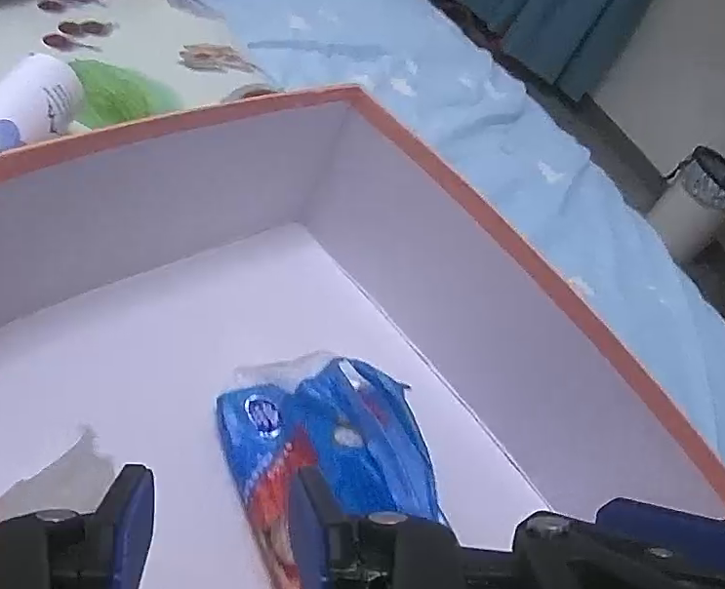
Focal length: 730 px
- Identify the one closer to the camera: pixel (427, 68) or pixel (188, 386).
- Pixel (188, 386).
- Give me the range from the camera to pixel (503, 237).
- 40.3 cm.
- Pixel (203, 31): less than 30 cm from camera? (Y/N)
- N.
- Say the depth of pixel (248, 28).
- 66.4 cm.
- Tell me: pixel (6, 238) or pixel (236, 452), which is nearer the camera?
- Pixel (6, 238).
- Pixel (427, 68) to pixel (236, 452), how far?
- 54.1 cm.
